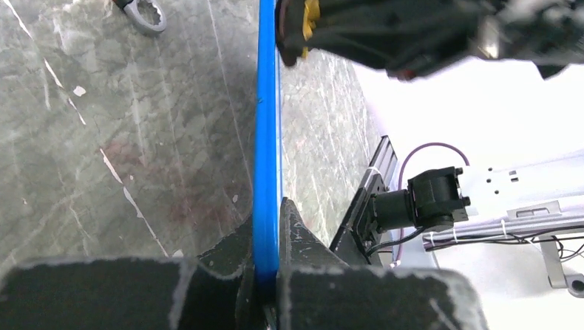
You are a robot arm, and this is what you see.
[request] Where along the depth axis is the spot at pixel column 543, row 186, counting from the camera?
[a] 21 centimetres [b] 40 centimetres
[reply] [b]
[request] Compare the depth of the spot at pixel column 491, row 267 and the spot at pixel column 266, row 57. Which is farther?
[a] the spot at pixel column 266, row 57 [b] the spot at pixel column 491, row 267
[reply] [b]
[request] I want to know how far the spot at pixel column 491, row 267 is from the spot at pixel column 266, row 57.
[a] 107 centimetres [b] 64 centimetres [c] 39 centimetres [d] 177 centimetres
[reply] [a]
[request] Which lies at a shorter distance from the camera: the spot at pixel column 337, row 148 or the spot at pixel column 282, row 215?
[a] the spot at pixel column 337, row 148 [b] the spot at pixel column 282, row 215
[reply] [b]
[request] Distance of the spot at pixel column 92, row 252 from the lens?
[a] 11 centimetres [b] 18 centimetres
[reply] [b]
